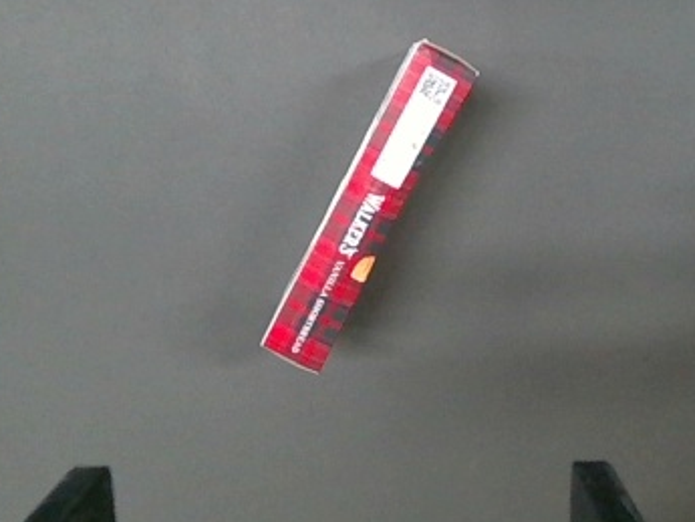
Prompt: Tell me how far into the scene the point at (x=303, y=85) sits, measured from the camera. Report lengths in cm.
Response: It's roughly 54.1 centimetres from the lens.

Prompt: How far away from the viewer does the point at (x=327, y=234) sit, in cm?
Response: Roughly 48.4 centimetres from the viewpoint.

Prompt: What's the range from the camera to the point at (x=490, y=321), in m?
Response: I'd estimate 0.570 metres.

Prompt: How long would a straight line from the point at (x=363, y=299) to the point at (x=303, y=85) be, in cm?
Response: Somewhere around 16.0 centimetres.

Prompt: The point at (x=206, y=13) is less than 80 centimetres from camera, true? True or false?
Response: true

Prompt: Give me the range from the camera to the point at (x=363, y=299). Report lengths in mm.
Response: About 578 millimetres from the camera.

